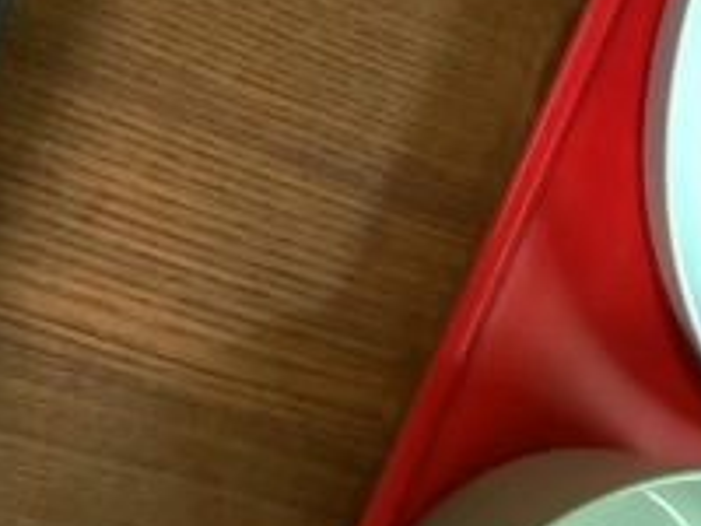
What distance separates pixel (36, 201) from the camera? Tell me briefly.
Pixel (36, 201) has a depth from the camera of 0.208 m.

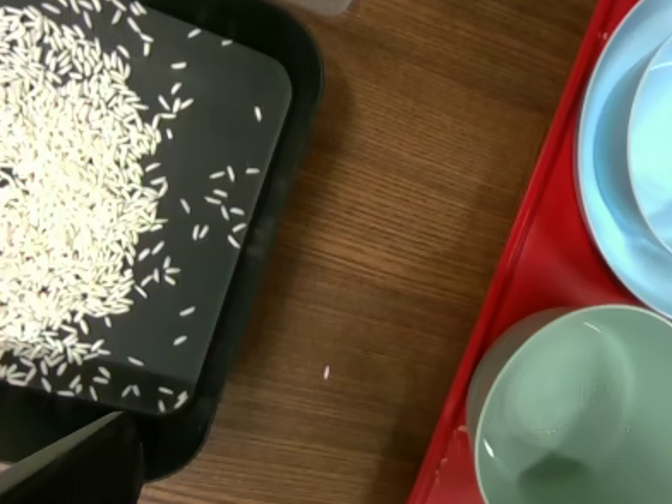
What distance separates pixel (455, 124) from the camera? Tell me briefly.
Pixel (455, 124) has a depth from the camera of 0.257 m.

